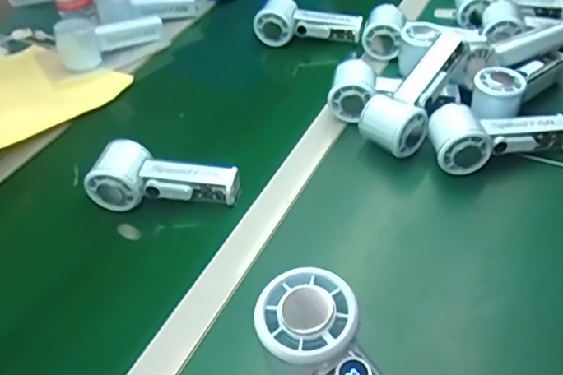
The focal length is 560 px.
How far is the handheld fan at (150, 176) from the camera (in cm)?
59.9
